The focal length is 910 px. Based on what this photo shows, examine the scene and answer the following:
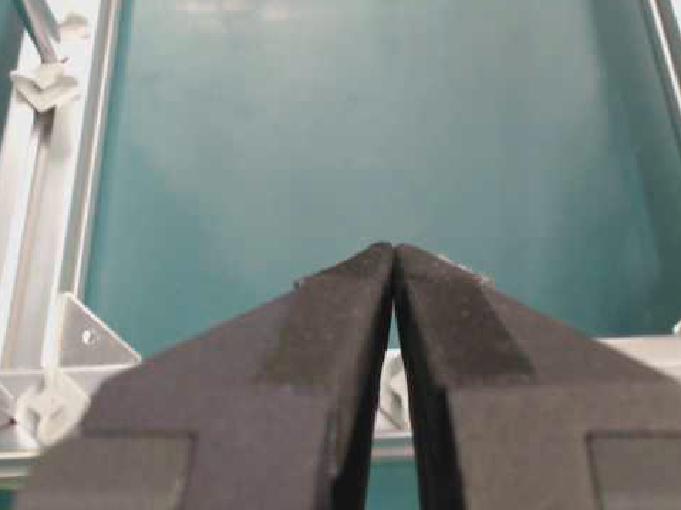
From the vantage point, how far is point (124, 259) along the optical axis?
355 mm

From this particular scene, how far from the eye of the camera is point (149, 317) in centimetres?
34.3

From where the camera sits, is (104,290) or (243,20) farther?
(243,20)

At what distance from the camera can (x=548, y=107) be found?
1.268 ft

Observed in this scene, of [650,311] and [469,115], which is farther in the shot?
[469,115]

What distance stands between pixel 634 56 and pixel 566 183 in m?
0.079

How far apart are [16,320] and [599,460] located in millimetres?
281

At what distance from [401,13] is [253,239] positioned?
0.135 metres

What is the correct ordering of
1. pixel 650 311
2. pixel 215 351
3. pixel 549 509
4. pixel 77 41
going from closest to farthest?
pixel 549 509 < pixel 215 351 < pixel 650 311 < pixel 77 41

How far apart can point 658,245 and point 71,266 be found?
0.739ft

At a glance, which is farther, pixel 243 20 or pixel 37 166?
pixel 243 20

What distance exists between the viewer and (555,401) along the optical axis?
0.254ft

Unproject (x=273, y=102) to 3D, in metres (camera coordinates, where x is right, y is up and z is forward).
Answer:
(-0.029, 0.066, 0.391)

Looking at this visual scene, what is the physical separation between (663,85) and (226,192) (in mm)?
194

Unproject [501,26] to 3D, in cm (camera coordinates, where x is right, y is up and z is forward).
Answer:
(7.3, 10.5, 41.0)

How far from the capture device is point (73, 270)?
0.338m

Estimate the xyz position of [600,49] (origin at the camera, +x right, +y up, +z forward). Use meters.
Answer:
(0.117, 0.093, 0.402)

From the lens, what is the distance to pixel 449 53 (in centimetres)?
40.2

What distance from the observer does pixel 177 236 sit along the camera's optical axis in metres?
0.360

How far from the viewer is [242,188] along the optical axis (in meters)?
0.370

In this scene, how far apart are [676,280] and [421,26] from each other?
0.528 feet

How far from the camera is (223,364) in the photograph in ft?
0.293

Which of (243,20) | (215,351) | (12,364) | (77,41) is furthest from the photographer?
(243,20)
